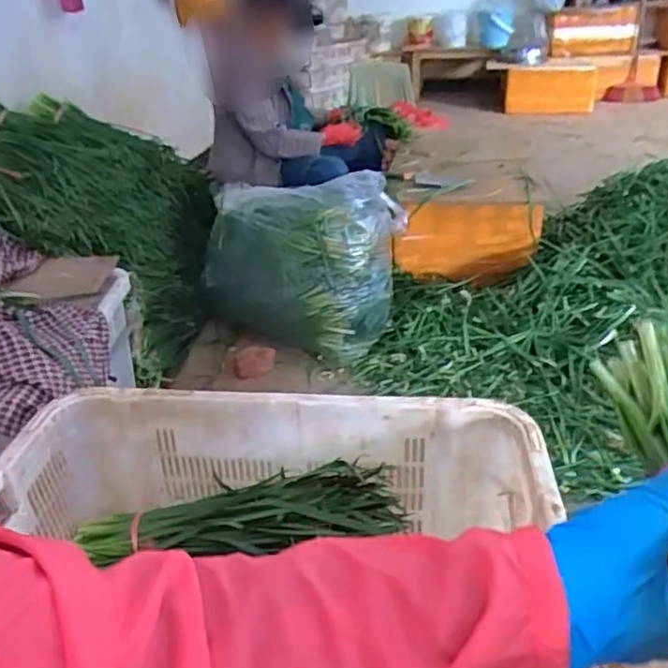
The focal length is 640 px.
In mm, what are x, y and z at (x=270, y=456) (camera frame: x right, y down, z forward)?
(-93, 180, 934)

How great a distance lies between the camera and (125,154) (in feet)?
5.982

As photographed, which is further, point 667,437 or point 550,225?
point 550,225

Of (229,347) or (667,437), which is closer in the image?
(667,437)

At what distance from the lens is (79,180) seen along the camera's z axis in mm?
1493

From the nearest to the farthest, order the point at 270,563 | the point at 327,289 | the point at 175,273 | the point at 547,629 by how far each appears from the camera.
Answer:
1. the point at 547,629
2. the point at 270,563
3. the point at 327,289
4. the point at 175,273

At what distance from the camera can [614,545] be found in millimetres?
308

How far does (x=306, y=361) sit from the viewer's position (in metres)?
1.671

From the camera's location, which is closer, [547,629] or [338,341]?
[547,629]

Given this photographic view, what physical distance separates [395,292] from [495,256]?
0.347 meters

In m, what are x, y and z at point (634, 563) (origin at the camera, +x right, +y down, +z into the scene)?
(0.143, 0.109, 0.302)

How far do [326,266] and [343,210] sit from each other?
5.42 inches

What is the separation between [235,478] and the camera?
0.955 m

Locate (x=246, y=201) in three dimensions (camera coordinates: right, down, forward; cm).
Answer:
(-22.1, -33.5, 162.0)

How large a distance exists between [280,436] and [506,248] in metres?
1.237

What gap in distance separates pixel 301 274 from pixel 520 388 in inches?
23.02

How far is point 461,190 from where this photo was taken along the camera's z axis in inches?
70.33

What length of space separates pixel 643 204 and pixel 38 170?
5.093ft

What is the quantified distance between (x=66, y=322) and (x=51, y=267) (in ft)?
0.964

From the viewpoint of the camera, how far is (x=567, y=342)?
152.1cm

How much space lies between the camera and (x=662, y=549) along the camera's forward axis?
0.308 metres

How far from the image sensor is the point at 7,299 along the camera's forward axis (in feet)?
3.667

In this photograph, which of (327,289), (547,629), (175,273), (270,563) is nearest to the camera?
(547,629)
